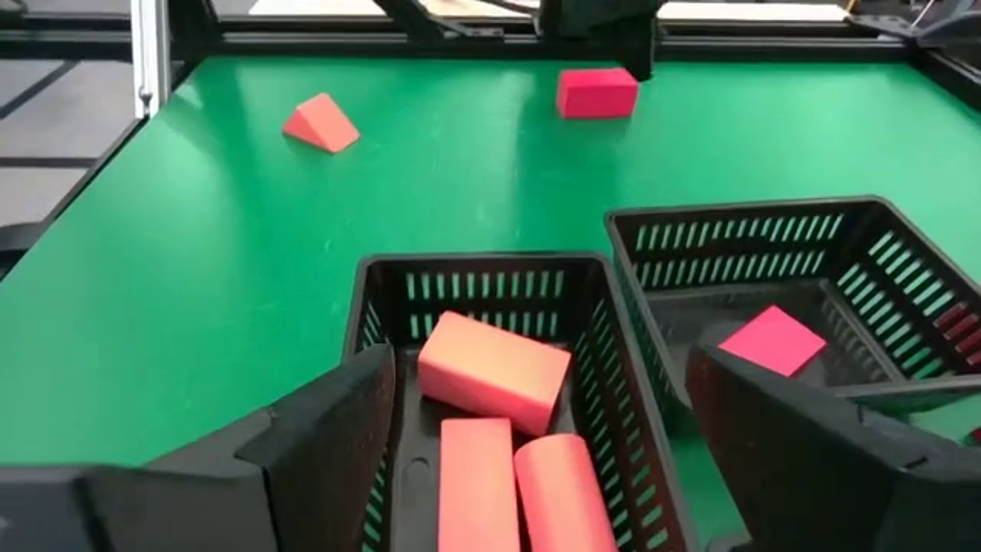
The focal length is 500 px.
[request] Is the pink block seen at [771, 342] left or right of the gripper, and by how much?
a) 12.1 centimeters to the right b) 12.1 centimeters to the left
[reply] a)
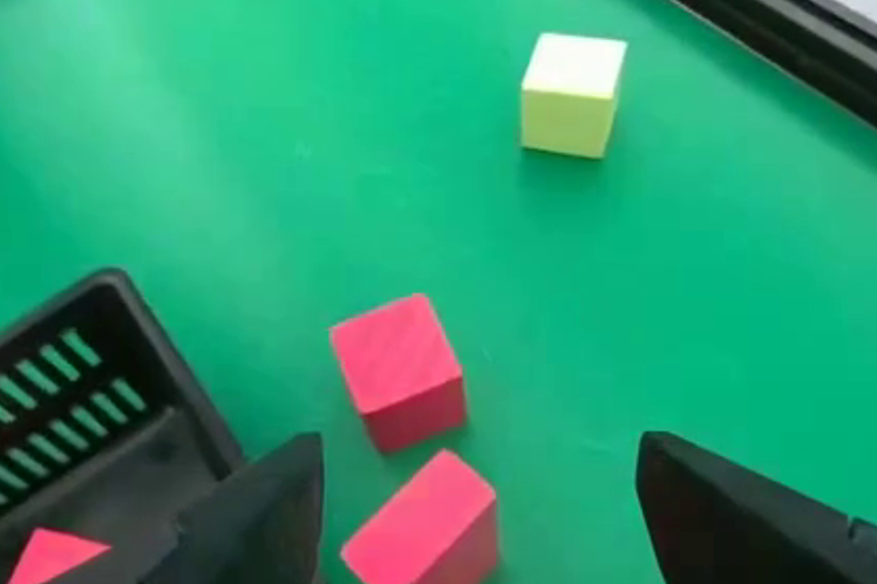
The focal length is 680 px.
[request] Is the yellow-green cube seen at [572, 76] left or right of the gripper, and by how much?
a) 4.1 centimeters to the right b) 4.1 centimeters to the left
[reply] a)
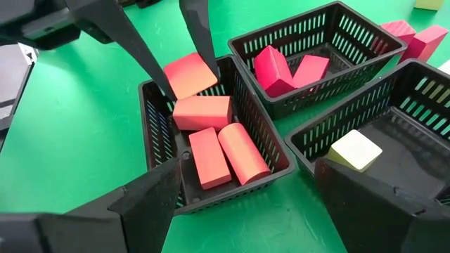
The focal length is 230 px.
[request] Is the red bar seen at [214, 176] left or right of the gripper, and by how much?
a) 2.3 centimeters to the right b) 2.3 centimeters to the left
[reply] b)
